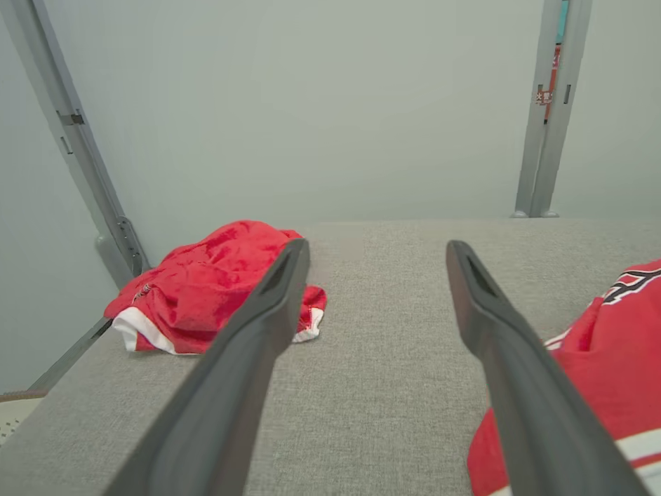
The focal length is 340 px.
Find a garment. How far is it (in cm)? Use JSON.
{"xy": [170, 311], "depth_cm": 27.6}
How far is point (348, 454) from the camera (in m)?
0.203
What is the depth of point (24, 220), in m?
0.583
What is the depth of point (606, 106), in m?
0.633
